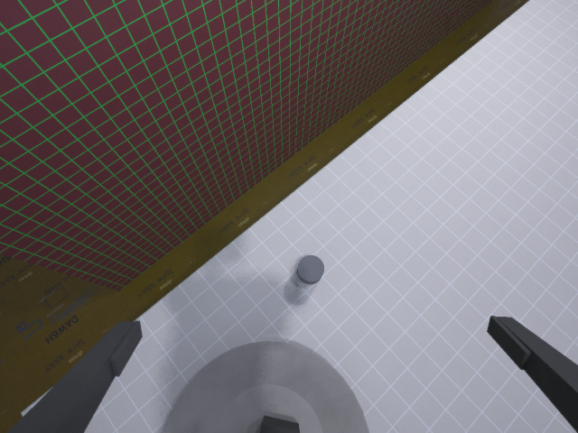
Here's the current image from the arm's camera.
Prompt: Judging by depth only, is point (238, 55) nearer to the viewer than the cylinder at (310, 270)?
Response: No.

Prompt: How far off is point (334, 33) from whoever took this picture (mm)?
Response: 812 mm.

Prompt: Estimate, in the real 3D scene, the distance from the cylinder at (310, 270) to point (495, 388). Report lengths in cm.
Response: 24.7 cm.

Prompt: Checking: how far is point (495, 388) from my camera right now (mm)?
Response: 383 mm.

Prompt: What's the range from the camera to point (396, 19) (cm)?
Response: 97.4 cm.

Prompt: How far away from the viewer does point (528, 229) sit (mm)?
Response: 451 mm.

